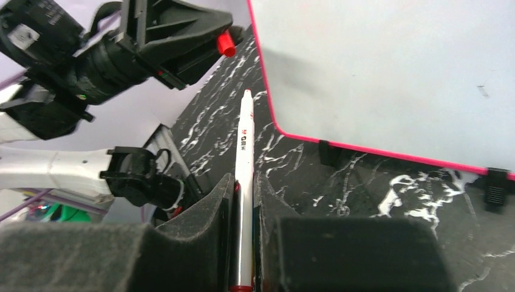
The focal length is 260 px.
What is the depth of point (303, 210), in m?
0.337
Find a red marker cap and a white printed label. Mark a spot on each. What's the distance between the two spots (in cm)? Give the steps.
Red marker cap: pixel (224, 42), depth: about 21.7 cm
White printed label: pixel (23, 36), depth: about 23.5 cm
Gap in the image plane: about 18.4 cm
Depth gap = 23.5 - 21.7 = 1.8 cm
Distance = sqrt(gap in the image plane^2 + depth gap^2) = sqrt(18.4^2 + 1.8^2) = 18.5 cm
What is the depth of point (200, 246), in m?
0.058
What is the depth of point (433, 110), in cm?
22.0
